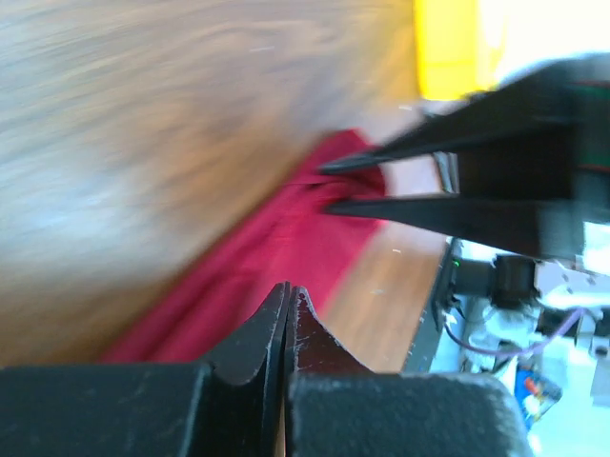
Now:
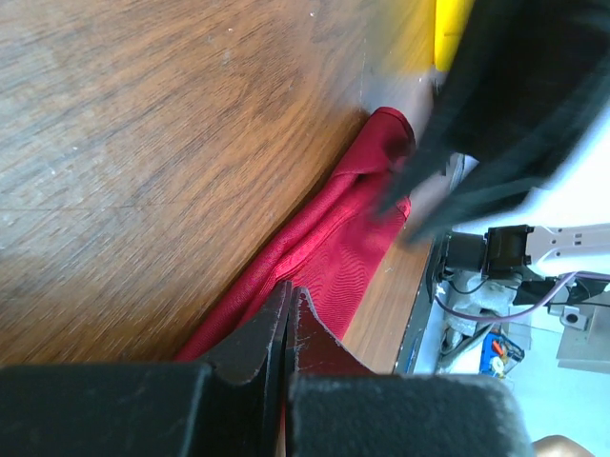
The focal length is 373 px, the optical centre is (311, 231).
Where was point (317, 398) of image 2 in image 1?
on the gripper
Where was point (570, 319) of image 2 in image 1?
[599, 352]
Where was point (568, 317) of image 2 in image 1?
[597, 350]
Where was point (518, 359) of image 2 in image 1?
[556, 398]
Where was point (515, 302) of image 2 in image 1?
[535, 332]
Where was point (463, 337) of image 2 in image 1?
[482, 369]
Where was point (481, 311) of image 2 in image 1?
[500, 343]
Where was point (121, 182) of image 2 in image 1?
[46, 188]
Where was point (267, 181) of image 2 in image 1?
[212, 195]
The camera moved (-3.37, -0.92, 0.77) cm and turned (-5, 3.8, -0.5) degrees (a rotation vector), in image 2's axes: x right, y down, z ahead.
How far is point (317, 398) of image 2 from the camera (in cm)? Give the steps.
In image 1: it moves with the camera, so can't triangulate
Estimated depth: about 3.2 cm
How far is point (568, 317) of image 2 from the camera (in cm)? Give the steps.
In image 1: (597, 350)
Lens distortion: small
Without the rotation = (597, 350) rotated by (5, -3.8, 0.5) degrees = (553, 313)
Parallax in x = 553 - 568 = -15 px
Pixels from centre = 553 - 311 = 242 px
Depth = (focal length * move right - pixels from centre * move ahead) / parallax = (373 * (-3.37) - 242 * 0.77) / (-15) = (-1257.01 - 186.34) / (-15) = -1443.35 / (-15) = 96.2 cm
